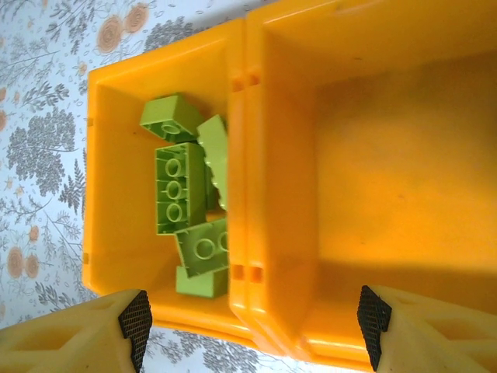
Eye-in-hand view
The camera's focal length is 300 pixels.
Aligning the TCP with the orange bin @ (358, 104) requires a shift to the right.
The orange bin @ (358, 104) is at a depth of 191 millimetres.
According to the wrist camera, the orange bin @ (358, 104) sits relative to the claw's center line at 38 millimetres up.
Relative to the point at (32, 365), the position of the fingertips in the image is higher.
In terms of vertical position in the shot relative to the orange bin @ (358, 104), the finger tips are further down.
